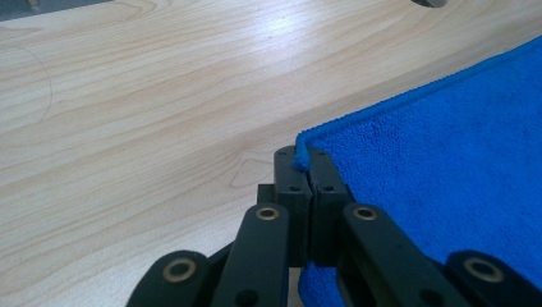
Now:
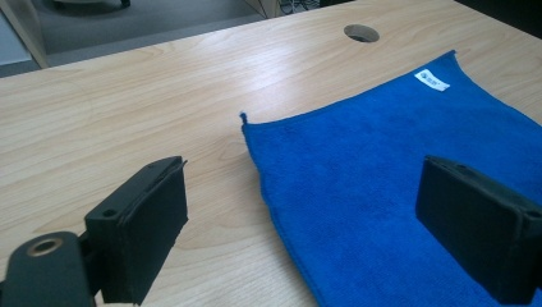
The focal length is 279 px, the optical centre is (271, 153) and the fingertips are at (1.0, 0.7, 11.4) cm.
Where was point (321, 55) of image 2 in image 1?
[370, 24]
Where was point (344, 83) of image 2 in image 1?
[402, 70]
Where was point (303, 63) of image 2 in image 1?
[347, 35]
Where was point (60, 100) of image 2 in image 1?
[7, 77]
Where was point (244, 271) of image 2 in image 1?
out of view
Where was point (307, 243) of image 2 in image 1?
out of view
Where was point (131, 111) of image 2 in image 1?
[107, 101]
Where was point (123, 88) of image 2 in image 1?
[97, 63]
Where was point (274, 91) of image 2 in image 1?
[306, 78]
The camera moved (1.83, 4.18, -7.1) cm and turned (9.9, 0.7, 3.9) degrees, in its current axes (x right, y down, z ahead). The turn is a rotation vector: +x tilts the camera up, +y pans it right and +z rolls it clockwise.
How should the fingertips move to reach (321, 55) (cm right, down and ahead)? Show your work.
Same point in image 1: (370, 24)
Lens distortion: small
Corrected for the turn = (370, 24) rotated by (-9.9, -0.7, -3.9) degrees = (353, 73)
Shift in x = 353 - 321 = 32 px
Pixels from centre = 353 - 271 = 82 px
Depth = (focal length * move right - pixels from centre * move ahead) / shift = (279 * 1.83 - 82 * (-7.1)) / 32 = (510.57 - (-582.2)) / 32 = 1092.77 / 32 = 34.1 cm
Right of the camera = (x - centre x) * depth / focal length = (321 - 271) * 34.1 / 279 = 6.1 cm
Down from the camera = (y - centre y) * depth / focal length = (55 - 153) * 34.1 / 279 = -12.0 cm
From the fingertips = (right, down, depth) - fingertips = (6.1, -12.0, 34.1) - (1.0, 0.7, 11.4) = (5.1, -12.7, 22.7) cm
Between the fingers? no
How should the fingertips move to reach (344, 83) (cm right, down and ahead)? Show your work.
Same point in image 1: (402, 70)
Lens distortion: small
Corrected for the turn = (402, 70) rotated by (-9.9, -0.7, -3.9) degrees = (389, 113)
Shift in x = 389 - 344 = 45 px
Pixels from centre = 389 - 271 = 118 px
Depth = (focal length * move right - pixels from centre * move ahead) / shift = (279 * 1.83 - 118 * (-7.1)) / 45 = (510.57 - (-837.8)) / 45 = 1348.37 / 45 = 30.0 cm
Right of the camera = (x - centre x) * depth / focal length = (344 - 271) * 30.0 / 279 = 7.8 cm
Down from the camera = (y - centre y) * depth / focal length = (83 - 153) * 30.0 / 279 = -7.5 cm
From the fingertips = (right, down, depth) - fingertips = (7.8, -7.5, 30.0) - (1.0, 0.7, 11.4) = (6.8, -8.2, 18.6) cm
Between the fingers? no
